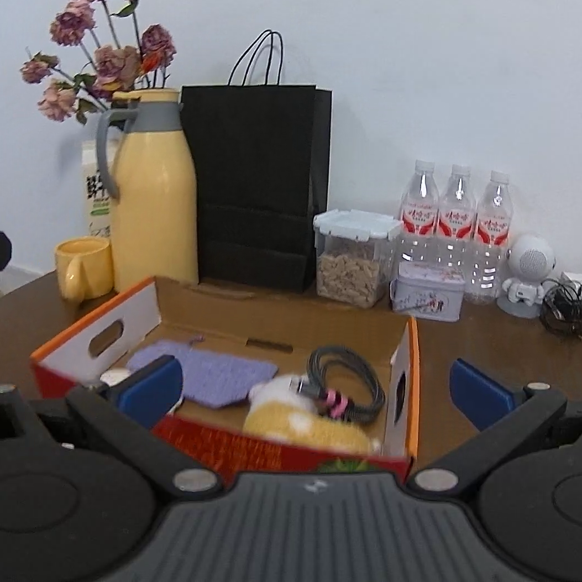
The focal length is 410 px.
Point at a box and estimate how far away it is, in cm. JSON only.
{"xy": [355, 244], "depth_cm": 59.8}
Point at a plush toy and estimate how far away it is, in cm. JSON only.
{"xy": [281, 415], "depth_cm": 29.2}
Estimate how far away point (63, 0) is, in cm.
73.3
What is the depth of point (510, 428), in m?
0.070
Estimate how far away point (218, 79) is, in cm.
70.8
